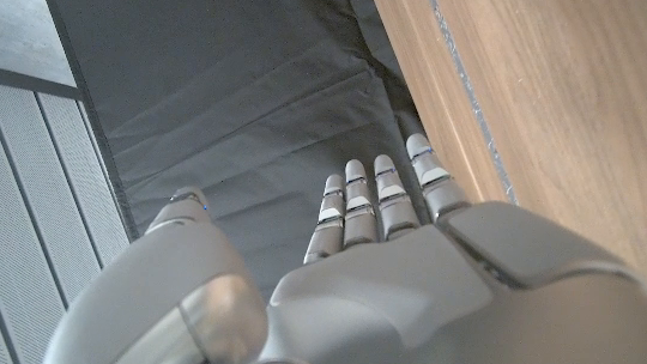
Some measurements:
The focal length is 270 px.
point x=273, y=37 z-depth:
63.9 centimeters
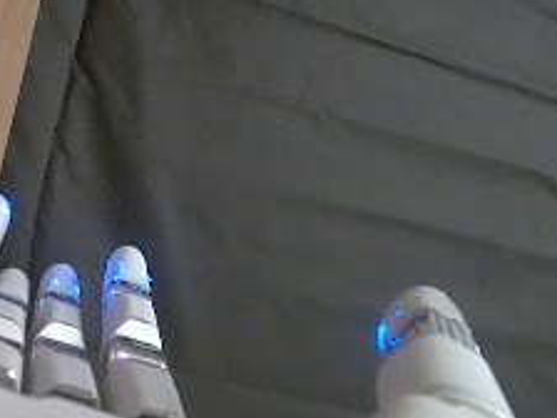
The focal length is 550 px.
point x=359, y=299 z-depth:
65.5 centimeters
